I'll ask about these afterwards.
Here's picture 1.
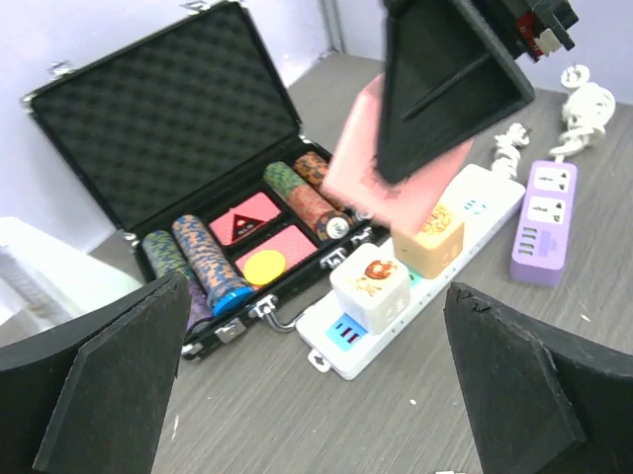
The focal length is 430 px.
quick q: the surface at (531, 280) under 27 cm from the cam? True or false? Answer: false
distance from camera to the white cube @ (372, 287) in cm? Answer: 38.2 cm
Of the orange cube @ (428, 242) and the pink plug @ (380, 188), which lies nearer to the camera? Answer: the pink plug
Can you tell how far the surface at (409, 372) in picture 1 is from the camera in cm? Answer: 41.4 cm
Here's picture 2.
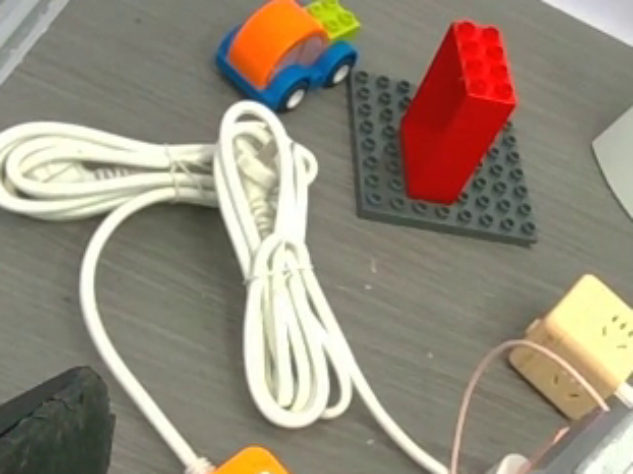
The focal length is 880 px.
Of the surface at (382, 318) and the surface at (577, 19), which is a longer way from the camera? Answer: the surface at (577, 19)
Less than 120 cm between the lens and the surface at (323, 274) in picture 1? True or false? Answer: true
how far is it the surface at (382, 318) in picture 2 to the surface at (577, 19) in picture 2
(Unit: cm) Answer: 41.4 cm
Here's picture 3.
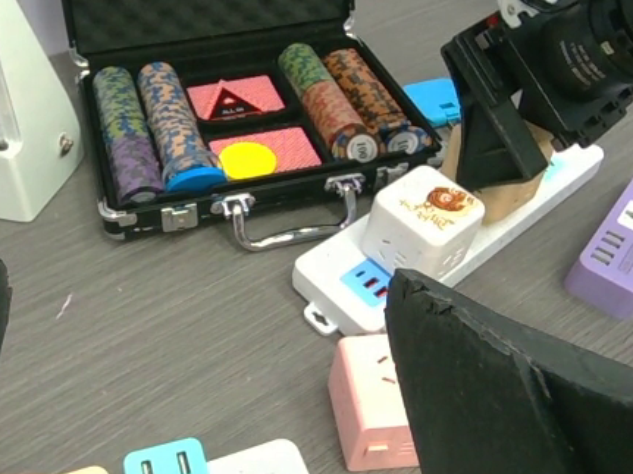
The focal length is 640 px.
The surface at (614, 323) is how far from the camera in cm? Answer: 50.5 cm
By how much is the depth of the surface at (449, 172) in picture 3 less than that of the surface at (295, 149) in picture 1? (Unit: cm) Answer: 14.4 cm
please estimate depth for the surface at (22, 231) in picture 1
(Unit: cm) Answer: 39.7 cm
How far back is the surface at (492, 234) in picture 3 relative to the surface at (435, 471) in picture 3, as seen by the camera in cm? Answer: 38.6 cm
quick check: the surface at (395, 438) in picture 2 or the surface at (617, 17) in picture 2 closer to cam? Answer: the surface at (395, 438) in picture 2
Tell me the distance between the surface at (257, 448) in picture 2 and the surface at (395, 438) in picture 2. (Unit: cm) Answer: 8.8 cm
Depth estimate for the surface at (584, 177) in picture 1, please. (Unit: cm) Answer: 51.5 cm
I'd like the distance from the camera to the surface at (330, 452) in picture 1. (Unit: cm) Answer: 38.5 cm
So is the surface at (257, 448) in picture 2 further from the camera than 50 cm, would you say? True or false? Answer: false
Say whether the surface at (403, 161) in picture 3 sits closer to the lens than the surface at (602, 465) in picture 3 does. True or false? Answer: false
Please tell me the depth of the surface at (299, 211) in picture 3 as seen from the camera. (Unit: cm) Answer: 54.2 cm
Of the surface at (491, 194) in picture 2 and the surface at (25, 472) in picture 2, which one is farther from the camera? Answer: the surface at (491, 194) in picture 2
